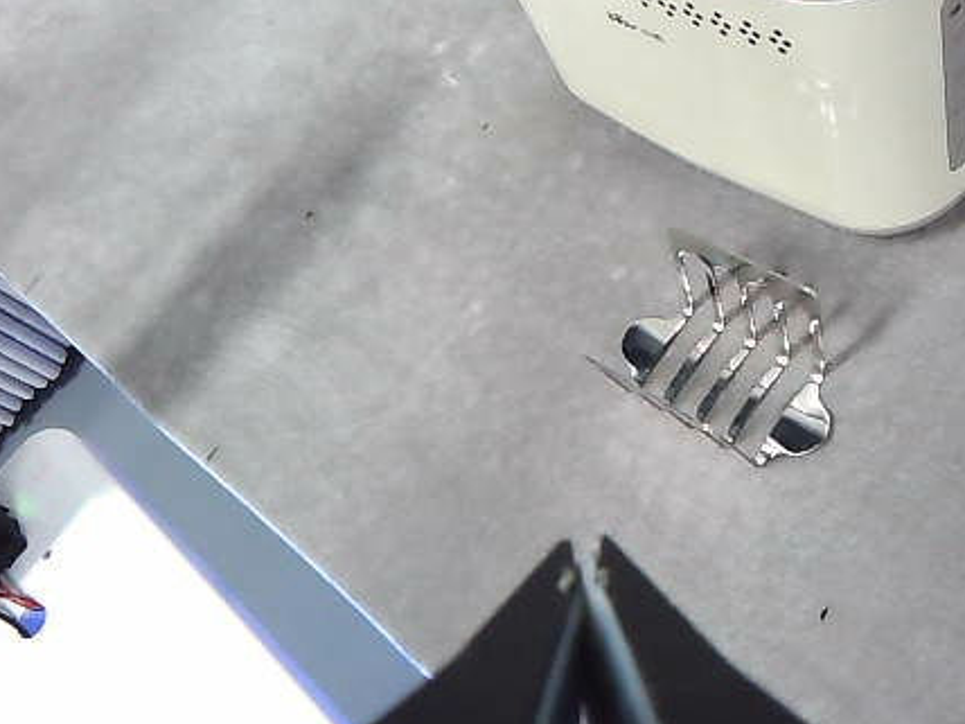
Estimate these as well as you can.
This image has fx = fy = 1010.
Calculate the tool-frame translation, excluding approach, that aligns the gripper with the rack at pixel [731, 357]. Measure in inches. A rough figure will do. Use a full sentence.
In gripper coordinates, pointing the fingers straight at the rack at pixel [731, 357] calls for a shift of 3 inches to the right and 4 inches down.

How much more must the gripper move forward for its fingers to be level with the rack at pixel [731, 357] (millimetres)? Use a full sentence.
For the fingertips to be even with the rack at pixel [731, 357], the arm must advance 354 millimetres.

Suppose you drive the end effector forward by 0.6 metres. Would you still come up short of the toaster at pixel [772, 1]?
Nope

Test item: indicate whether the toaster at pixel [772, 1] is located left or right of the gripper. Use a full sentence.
To bring the tool in line with the toaster at pixel [772, 1], nudge it right.

